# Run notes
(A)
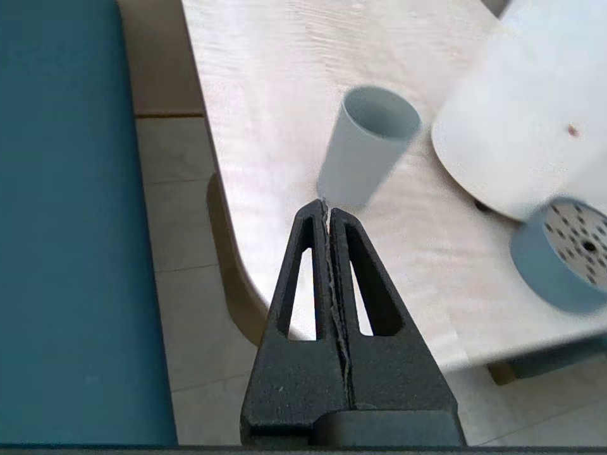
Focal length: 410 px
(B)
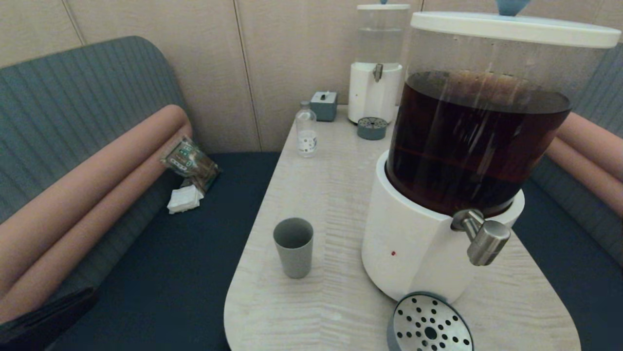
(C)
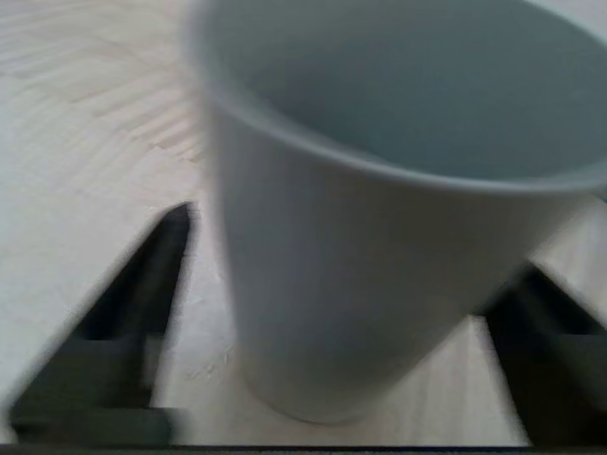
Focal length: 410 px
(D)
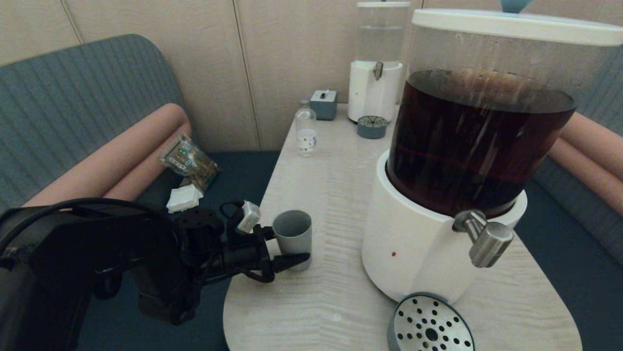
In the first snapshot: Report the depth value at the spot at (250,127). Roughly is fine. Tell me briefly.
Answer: I'd estimate 49 centimetres.
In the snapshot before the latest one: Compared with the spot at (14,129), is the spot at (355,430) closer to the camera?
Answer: yes
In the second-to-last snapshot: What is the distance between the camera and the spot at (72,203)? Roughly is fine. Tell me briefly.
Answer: I'd estimate 19 centimetres.
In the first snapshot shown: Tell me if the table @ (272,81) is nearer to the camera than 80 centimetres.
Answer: yes
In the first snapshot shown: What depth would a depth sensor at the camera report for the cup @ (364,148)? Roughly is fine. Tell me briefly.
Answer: Around 37 centimetres.
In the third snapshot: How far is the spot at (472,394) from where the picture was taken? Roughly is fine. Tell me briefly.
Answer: Somewhere near 16 centimetres.
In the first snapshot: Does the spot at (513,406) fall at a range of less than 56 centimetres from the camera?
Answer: no
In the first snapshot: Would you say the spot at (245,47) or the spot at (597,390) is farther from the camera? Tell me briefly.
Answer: The spot at (597,390) is the more distant one.
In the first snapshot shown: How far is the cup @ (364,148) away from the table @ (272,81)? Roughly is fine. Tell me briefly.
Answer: It comes to 25 centimetres.
